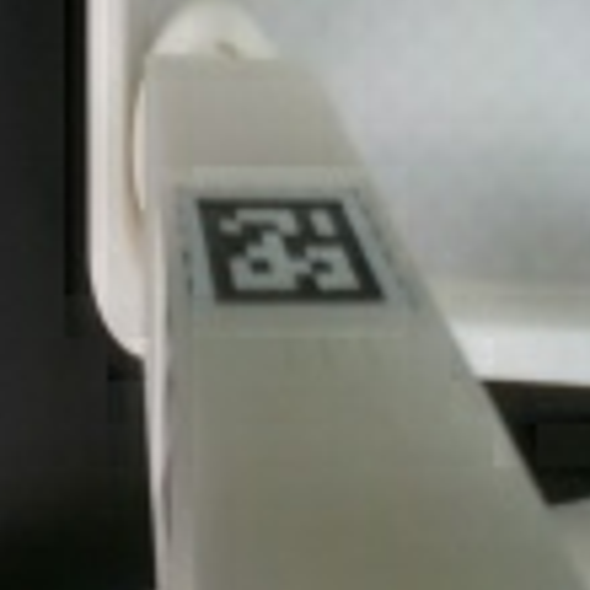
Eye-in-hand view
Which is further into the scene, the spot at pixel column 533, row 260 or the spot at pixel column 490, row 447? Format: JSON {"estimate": "spot at pixel column 533, row 260"}
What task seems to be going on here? It could be an assembly task involving the pale bar and the white-edged panel, but the photo alone doesn't make it certain.
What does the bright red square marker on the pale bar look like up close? The square marker isn't red; it is a black and white pattern of blocky shapes.
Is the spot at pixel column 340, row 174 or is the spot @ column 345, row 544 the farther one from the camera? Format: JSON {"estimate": "spot at pixel column 340, row 174"}
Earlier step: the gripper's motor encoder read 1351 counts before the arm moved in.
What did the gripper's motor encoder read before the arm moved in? The gripper's motor encoder read 1351 counts.
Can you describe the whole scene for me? A pale, flat-sided bar carrying a printed square tag stretches up from the bottom of the view. Behind it is a light grey surface with a white raised edge and a rounded corner. The surroundings are dark, and the picture is rather blurry.
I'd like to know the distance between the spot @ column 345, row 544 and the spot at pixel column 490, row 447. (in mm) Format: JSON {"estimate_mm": 19}
